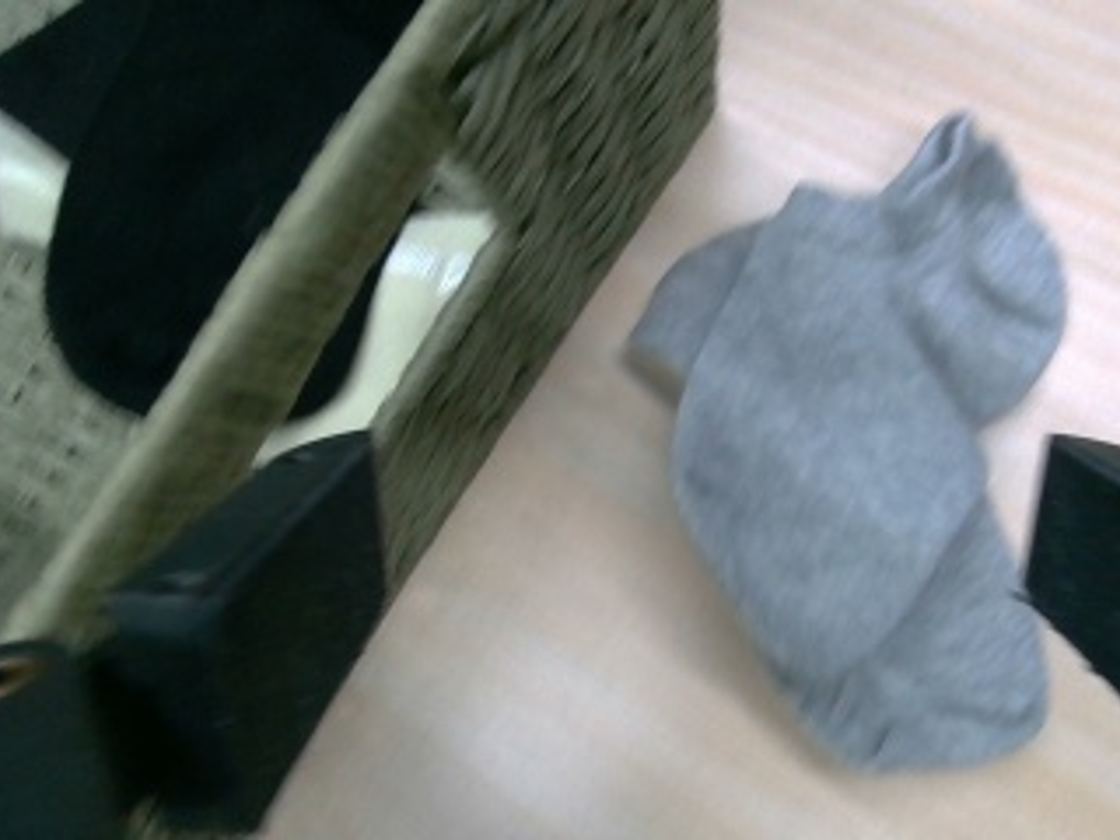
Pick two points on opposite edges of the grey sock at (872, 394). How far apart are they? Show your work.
Real size ≈ 14.7 cm
Edges: (786, 208), (1030, 732)
Apparent size = sqrt((1030 - 786)^2 + (732 - 208)^2) = 578 px
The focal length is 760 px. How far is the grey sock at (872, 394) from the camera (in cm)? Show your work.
Distance from the camera = focal length * real size / apparent size = 760 * 14.7 / 578 = 19.3 cm
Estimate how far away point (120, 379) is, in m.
0.184
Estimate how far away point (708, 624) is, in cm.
20.0
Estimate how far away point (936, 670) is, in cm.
19.0
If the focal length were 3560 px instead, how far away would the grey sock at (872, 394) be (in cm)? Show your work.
Distance from the camera = focal length * real size / apparent size = 3560 * 14.7 / 578 = 90.5 cm
